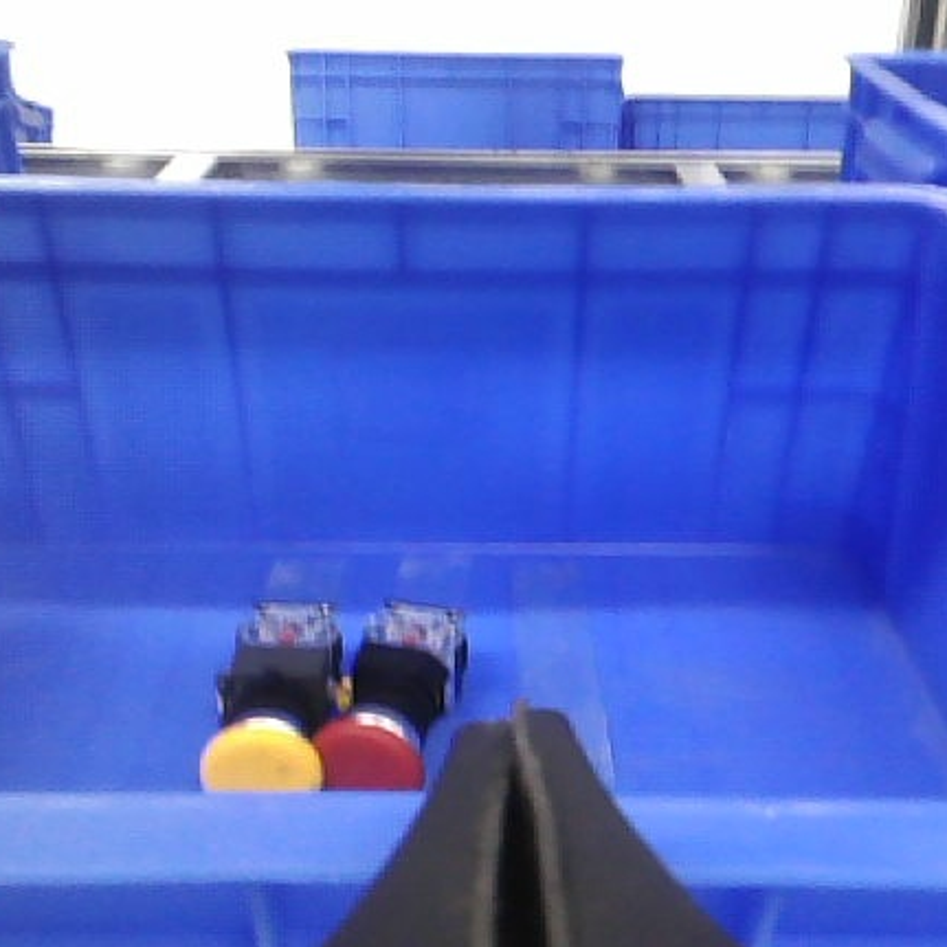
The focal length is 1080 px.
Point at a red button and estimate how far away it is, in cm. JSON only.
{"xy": [363, 756], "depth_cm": 35.9}
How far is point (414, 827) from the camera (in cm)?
8.9
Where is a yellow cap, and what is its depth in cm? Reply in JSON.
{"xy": [251, 756], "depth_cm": 34.7}
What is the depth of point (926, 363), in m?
0.419
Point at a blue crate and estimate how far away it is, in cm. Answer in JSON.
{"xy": [803, 488], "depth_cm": 47.2}
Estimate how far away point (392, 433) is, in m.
0.454
